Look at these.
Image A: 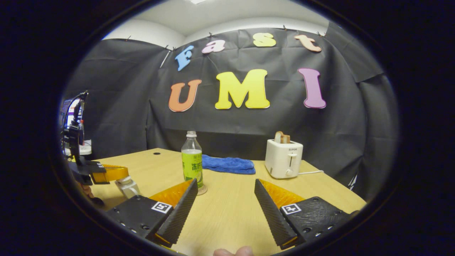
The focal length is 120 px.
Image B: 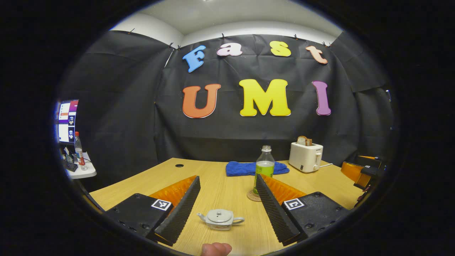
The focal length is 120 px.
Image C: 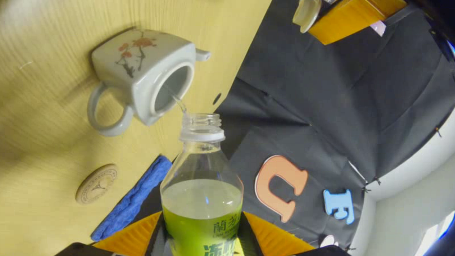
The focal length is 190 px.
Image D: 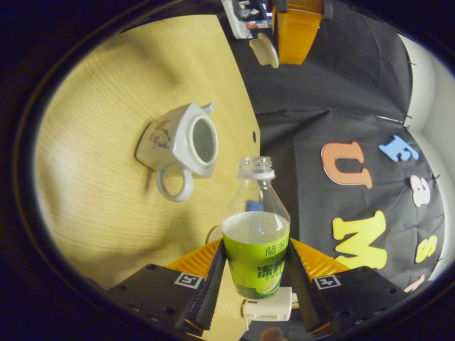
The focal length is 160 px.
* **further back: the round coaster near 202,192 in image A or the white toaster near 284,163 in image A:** the white toaster
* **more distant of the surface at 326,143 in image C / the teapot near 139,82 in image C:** the surface at 326,143 in image C
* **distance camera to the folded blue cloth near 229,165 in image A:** 21.0 in
